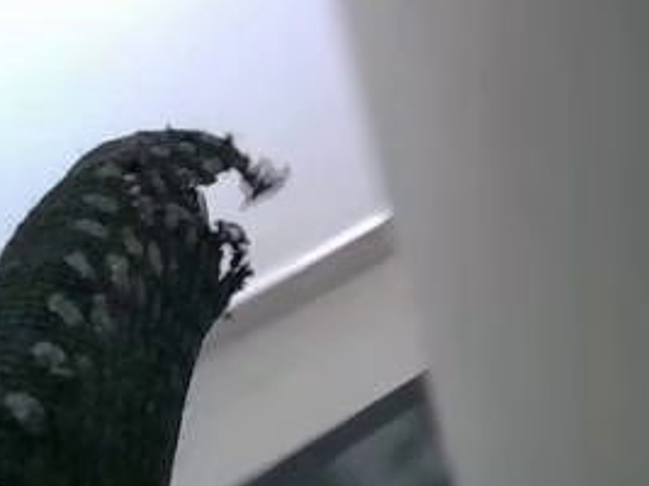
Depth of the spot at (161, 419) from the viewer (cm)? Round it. 7 cm.
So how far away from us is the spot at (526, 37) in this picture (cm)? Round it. 4 cm.
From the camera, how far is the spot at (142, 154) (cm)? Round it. 9 cm.
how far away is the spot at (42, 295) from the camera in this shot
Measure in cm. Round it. 7 cm.
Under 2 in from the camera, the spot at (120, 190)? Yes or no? No.
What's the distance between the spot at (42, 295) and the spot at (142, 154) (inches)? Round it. 1 in.
